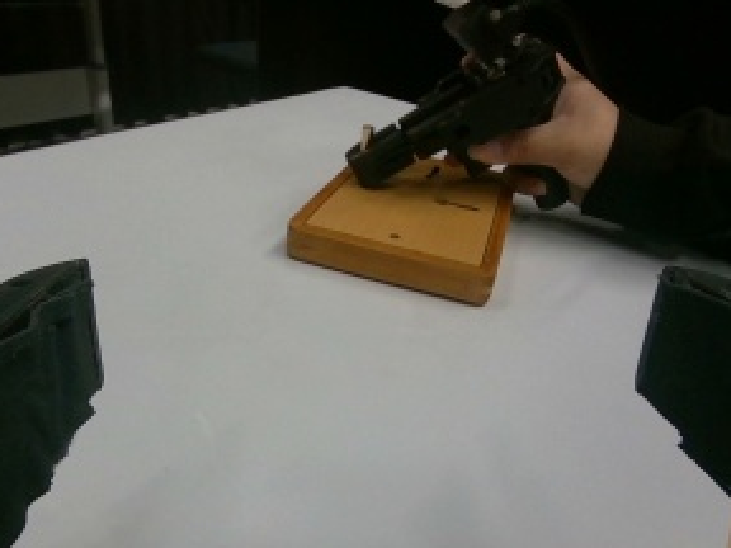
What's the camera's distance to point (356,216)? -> Point (356,216) sits about 13.3 inches away.
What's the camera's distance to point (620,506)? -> Point (620,506) sits about 8.0 inches away.
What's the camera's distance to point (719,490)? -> Point (719,490) sits about 8.5 inches away.
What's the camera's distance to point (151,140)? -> Point (151,140) sits about 18.9 inches away.
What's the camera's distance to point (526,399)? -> Point (526,399) sits about 9.7 inches away.
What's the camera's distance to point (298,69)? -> Point (298,69) sits about 48.5 inches away.
